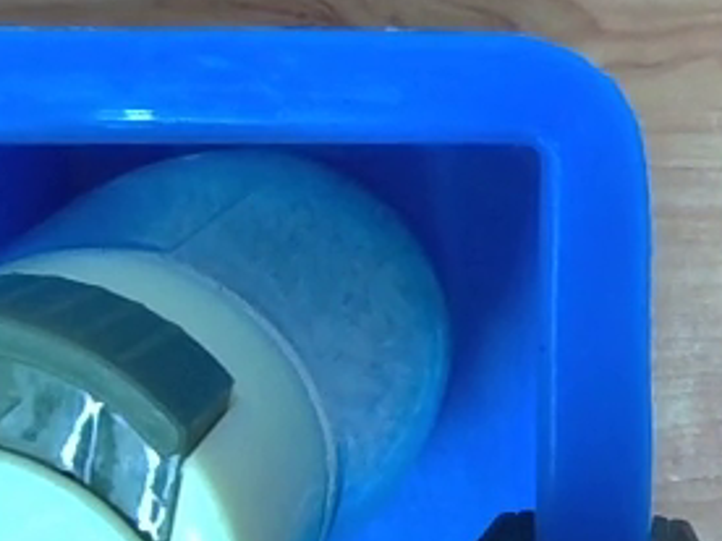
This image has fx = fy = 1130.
How far is point (697, 35) from me, looking through this camera? Tell me briefly.

Maybe 193 mm.

how far apart point (568, 508) and point (218, 100)
Tell me briefly.

roughly 55 mm

Is the gap between the camera and point (218, 100) smaller than 200 mm? Return a boolean.

True

Tell me how far into the scene point (302, 220) sits, measured from the camera. Tell me briefly.

Around 157 mm.

Looking from the camera, how much further away is point (602, 9) than point (568, 508)? Tell me briefly.

79 mm more distance.

Can you tell how far point (422, 309) is from the camera? Tell me briefly.

I'd say 172 mm.

